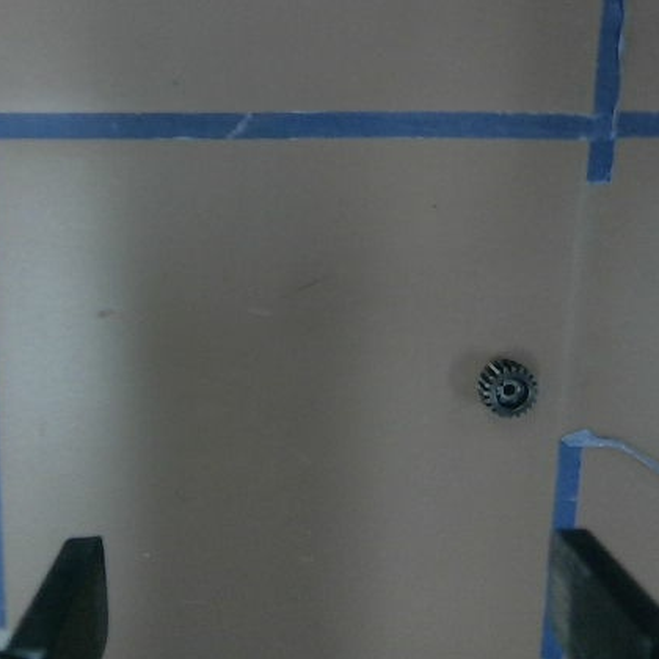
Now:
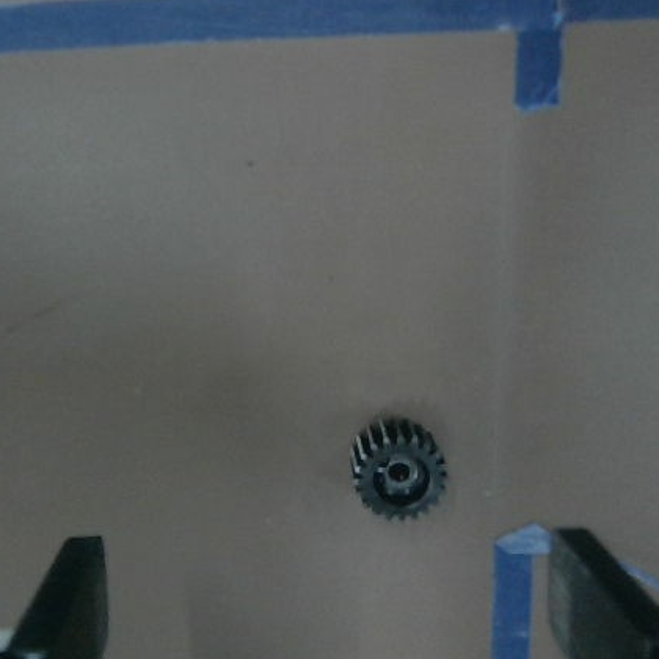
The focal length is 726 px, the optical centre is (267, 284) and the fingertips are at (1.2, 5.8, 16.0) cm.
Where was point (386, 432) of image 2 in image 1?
[503, 365]
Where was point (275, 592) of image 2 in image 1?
[426, 463]
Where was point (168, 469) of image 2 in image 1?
[366, 386]
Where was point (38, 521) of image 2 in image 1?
[283, 416]
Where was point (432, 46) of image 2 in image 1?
[542, 146]
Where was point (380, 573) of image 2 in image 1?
[492, 452]
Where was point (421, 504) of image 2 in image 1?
[522, 408]
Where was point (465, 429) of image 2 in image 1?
[547, 366]
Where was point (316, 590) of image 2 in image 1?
[452, 462]
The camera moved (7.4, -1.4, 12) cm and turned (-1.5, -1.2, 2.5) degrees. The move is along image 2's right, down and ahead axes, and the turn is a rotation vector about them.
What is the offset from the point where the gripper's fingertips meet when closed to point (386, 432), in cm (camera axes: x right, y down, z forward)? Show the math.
Match in image 1: (503, 365)
Lens distortion: small
With the camera's turn undone = (503, 365) rotated by (1.5, 1.2, -2.5) degrees = (522, 336)
Shift in x = 522 - 386 = 136 px
Pixels from centre = 522 - 267 = 255 px
Depth = (focal length · move right - pixels from centre · move ahead) / shift = (726 · 7.4 - 255 · 12) / 136 = (5372.4 - 3060) / 136 = 2312.4 / 136 = 17.0 cm
Right of the camera = (x - centre x) · depth / focal length = (386 - 267) · 17.0 / 726 = 2.8 cm
Down from the camera = (y - centre y) · depth / focal length = (432 - 284) · 17.0 / 726 = 3.5 cm
Offset = (right, down, depth) - fingertips = (2.8, 3.5, 17.0) - (1.2, 5.8, 16.0) = (1.6, -2.3, 1.0) cm
Between the fingers? no
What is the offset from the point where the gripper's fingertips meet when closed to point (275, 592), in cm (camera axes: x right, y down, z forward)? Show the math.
Match in image 1: (426, 463)
Lens distortion: small
With the camera's turn undone = (426, 463) rotated by (1.5, 1.2, -2.5) degrees = (448, 436)
Shift in x = 448 - 275 = 173 px
Pixels from centre = 448 - 267 = 181 px
Depth = (focal length · move right - pixels from centre · move ahead) / shift = (726 · 7.4 - 181 · 12) / 173 = (5372.4 - 2172) / 173 = 3200.4 / 173 = 18.5 cm
Right of the camera = (x - centre x) · depth / focal length = (275 - 267) · 18.5 / 726 = 0.2 cm
Down from the camera = (y - centre y) · depth / focal length = (592 - 284) · 18.5 / 726 = 7.8 cm
Offset = (right, down, depth) - fingertips = (0.2, 7.8, 18.5) - (1.2, 5.8, 16.0) = (-1.0, 2.0, 2.5) cm
Between the fingers? no
